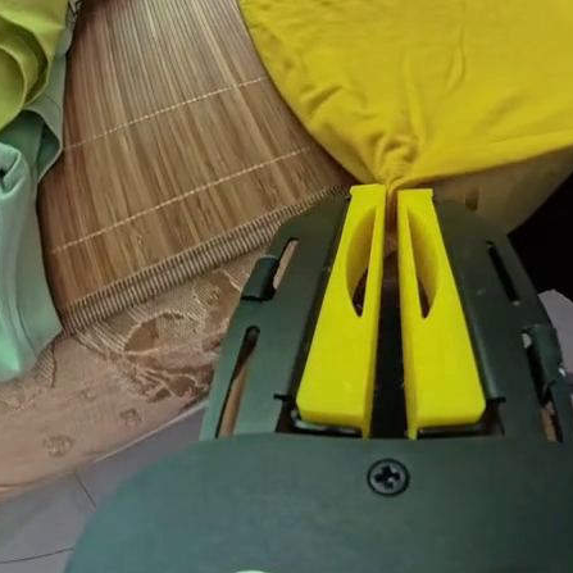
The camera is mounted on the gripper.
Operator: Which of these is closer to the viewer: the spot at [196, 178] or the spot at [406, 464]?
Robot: the spot at [406, 464]
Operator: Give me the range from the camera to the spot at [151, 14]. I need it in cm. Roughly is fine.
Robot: approximately 33 centimetres
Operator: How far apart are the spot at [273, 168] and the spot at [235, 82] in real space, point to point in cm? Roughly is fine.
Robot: approximately 10 centimetres
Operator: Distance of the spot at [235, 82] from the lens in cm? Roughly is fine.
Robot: approximately 32 centimetres
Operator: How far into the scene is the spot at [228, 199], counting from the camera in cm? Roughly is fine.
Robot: approximately 30 centimetres
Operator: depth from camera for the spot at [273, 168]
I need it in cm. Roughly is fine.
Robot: approximately 30 centimetres
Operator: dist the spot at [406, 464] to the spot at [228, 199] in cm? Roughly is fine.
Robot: approximately 27 centimetres
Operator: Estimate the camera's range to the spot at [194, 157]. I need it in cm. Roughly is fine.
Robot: approximately 30 centimetres
